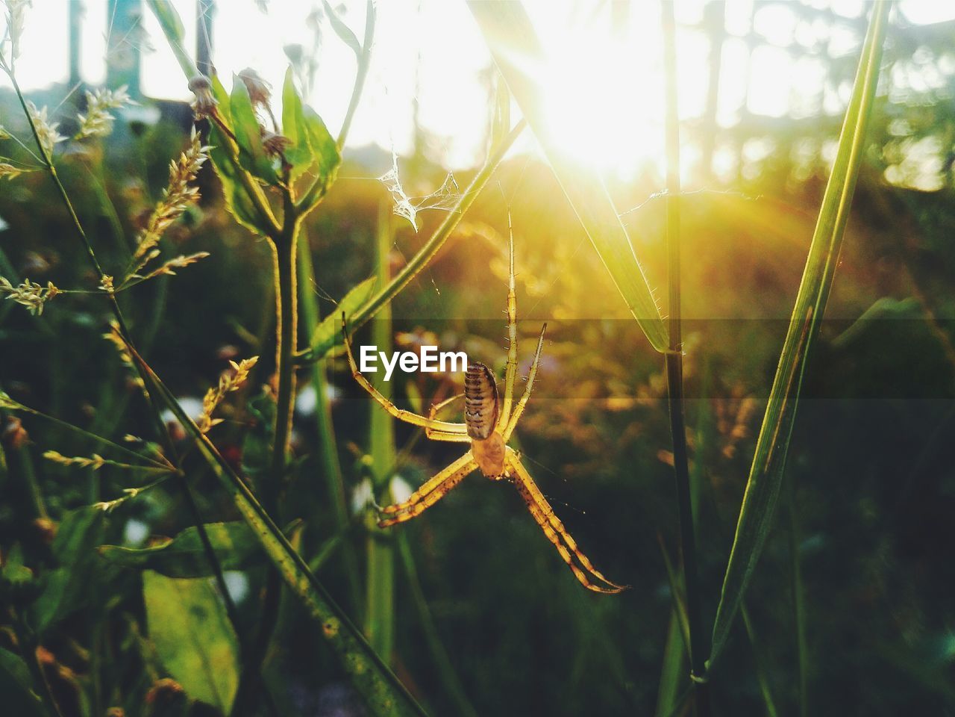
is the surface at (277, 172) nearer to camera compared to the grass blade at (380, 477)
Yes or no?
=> yes
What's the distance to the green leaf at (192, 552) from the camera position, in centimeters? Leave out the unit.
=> 9
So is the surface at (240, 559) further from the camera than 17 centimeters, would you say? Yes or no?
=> no
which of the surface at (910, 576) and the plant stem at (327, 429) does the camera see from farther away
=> surface at (910, 576)
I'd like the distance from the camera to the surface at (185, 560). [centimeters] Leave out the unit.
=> 9
